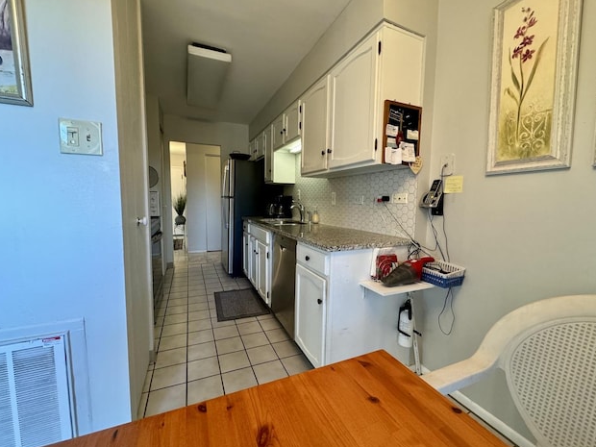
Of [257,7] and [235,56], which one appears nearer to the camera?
[257,7]

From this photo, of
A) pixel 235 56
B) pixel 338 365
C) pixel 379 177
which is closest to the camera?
pixel 338 365

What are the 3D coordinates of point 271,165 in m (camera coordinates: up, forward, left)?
(0.79, 3.39, 0.36)

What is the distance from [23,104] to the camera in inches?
35.3

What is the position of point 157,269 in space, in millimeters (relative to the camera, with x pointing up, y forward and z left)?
(-492, 2648, 1506)

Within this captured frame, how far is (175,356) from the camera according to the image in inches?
74.5

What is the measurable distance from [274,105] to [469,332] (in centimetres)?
319

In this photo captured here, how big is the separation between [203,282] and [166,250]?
1.18m

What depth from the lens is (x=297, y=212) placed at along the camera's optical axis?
3.62 m

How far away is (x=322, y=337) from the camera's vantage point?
1.55 meters

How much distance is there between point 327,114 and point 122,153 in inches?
59.3

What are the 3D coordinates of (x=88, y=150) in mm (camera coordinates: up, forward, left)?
(295, 996, 846)

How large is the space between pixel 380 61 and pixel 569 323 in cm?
152

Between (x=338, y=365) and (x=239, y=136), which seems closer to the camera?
(x=338, y=365)

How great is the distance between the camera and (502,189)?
130 cm

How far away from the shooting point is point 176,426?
47 centimetres

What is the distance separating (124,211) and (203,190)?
15.1 ft

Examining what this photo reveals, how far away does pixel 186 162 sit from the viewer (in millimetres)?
5305

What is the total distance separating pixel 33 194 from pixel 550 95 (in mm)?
2160

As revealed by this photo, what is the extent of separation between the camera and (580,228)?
3.44 feet

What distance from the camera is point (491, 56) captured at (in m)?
1.33

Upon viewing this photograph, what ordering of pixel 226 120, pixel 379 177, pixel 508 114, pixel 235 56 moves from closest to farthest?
pixel 508 114
pixel 379 177
pixel 235 56
pixel 226 120

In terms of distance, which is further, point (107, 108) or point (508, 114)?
point (508, 114)
